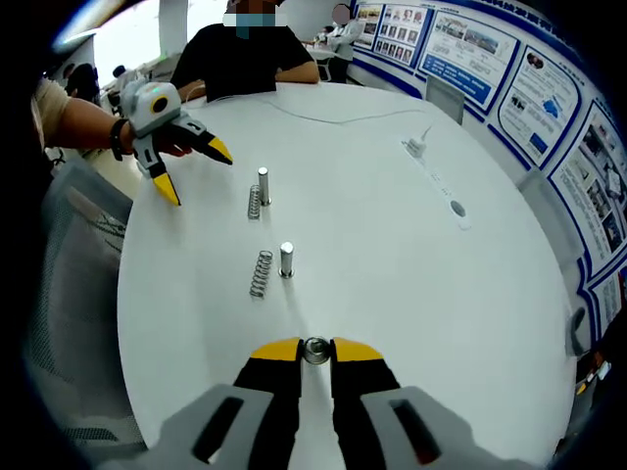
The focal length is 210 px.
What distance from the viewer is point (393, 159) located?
1.261 feet

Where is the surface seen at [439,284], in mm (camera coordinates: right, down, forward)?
(171, 60, 248)

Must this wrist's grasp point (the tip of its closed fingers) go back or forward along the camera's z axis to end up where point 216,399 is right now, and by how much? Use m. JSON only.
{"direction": "back", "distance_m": 0.081}

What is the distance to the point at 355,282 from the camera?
23.5cm

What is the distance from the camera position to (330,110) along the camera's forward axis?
0.48 meters

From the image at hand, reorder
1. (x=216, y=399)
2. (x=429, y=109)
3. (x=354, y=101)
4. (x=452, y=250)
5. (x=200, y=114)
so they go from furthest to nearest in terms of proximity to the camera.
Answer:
(x=429, y=109) → (x=354, y=101) → (x=200, y=114) → (x=452, y=250) → (x=216, y=399)

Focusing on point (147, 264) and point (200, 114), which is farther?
point (200, 114)

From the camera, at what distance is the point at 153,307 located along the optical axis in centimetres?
17.9

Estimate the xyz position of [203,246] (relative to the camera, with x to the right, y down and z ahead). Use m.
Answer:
(-0.142, 0.006, 0.231)

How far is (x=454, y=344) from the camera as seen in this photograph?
204 mm

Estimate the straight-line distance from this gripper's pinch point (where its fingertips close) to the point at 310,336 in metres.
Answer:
0.08

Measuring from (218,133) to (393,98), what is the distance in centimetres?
70.5

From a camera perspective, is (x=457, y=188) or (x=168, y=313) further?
(x=457, y=188)

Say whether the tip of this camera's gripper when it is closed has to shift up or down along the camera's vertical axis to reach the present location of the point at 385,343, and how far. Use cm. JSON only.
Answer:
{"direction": "down", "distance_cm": 5.1}

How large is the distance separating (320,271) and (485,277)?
290 mm

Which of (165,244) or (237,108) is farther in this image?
(237,108)

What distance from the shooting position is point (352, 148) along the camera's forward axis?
1.248 ft

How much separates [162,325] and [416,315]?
30.3 centimetres

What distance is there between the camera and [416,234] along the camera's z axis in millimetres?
287

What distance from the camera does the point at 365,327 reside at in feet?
0.68

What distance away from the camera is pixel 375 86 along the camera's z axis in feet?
8.32

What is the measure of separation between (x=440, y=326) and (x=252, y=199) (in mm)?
306

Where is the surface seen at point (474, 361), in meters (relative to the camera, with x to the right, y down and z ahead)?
(0.223, 0.170, 0.190)

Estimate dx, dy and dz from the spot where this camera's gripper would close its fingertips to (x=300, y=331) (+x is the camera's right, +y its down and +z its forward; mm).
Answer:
(-21, 31, 73)

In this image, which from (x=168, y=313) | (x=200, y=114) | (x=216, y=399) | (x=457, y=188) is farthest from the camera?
(x=200, y=114)

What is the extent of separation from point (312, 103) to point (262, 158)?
0.30 m

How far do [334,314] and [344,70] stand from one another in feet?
8.90
